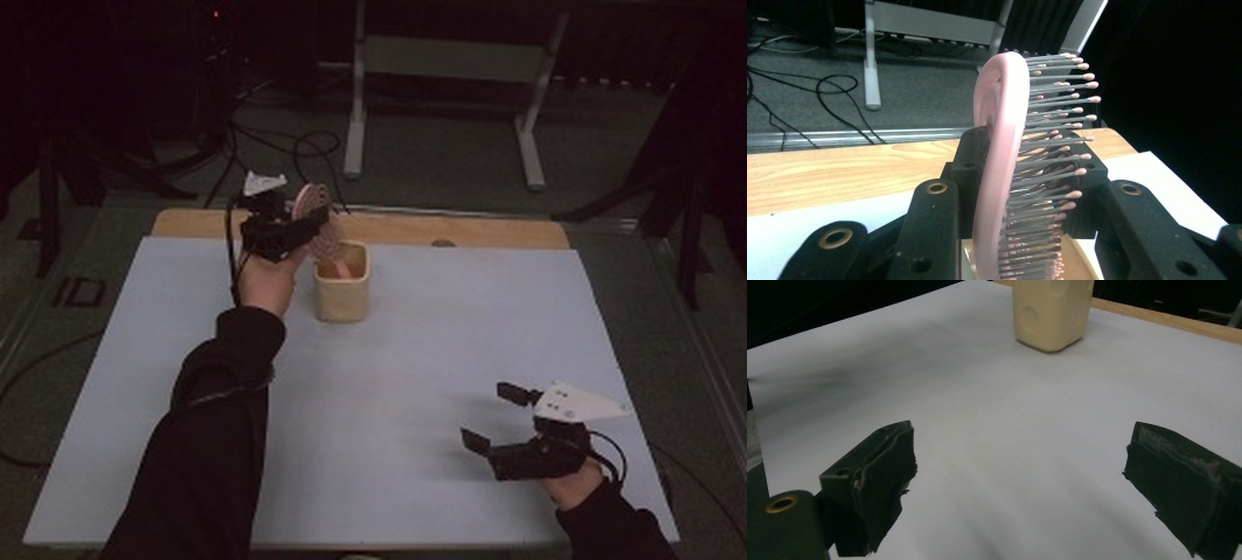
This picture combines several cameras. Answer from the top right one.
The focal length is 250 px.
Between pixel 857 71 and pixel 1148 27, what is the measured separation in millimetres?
1512

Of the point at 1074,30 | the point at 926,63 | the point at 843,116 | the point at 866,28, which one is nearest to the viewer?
the point at 843,116

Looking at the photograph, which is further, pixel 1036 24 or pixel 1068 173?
pixel 1036 24

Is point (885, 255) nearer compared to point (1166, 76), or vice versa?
point (885, 255)

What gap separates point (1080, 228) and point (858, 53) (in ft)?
5.98

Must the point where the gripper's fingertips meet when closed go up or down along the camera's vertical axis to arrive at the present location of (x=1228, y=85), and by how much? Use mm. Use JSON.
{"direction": "up", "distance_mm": 199}

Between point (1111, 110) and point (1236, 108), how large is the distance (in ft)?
1.81

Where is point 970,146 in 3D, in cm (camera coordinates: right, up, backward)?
(-0.9, -0.2, -9.7)

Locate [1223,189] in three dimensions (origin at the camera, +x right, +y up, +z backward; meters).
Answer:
(0.810, -0.175, -0.892)

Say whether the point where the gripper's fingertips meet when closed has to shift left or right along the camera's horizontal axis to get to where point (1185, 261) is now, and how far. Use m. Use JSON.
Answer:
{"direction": "right", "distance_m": 0.027}

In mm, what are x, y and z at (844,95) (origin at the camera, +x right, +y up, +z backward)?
(-758, 229, -1272)

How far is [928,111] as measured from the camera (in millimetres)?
1368

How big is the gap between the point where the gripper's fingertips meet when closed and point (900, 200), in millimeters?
208

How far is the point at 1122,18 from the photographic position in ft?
3.91

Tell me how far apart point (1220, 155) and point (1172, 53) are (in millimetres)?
453

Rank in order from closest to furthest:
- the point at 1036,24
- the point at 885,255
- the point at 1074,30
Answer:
the point at 885,255, the point at 1036,24, the point at 1074,30

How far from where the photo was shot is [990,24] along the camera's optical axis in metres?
1.55

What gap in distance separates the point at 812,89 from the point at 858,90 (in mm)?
200

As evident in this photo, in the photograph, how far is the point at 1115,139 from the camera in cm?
54.6

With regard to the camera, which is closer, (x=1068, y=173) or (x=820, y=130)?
(x=1068, y=173)

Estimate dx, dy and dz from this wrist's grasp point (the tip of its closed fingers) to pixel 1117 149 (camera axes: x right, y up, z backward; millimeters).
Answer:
(243, -12, -404)

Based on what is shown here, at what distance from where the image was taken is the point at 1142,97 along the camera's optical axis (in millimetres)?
1190

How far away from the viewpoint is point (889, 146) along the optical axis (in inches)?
13.95

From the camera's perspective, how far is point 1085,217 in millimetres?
83

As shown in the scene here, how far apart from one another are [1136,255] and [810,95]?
149.1 centimetres

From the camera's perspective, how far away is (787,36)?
147.8 centimetres

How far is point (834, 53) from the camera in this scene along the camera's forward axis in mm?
1353
